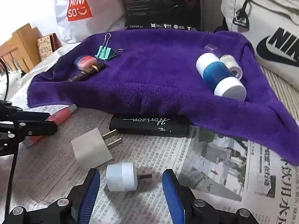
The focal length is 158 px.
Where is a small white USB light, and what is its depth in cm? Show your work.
Pixel: (121, 177)
Endpoints: (128, 162), (129, 191)
Size in the image = sqrt((129 - 128)^2 + (191 - 162)^2) = 29 px
Physical size ≈ 2.2 cm
Distance from the camera = focal length * physical size / size in the image = 158 * 2.2 / 29 = 12.0 cm
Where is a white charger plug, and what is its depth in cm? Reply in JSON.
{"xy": [90, 149], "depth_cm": 12.9}
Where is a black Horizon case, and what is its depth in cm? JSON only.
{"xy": [148, 124], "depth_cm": 15.0}
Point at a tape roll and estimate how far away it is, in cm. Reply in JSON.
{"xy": [233, 66], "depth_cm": 15.9}
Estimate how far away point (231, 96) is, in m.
0.134
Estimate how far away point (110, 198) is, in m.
0.121
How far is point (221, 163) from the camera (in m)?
0.122
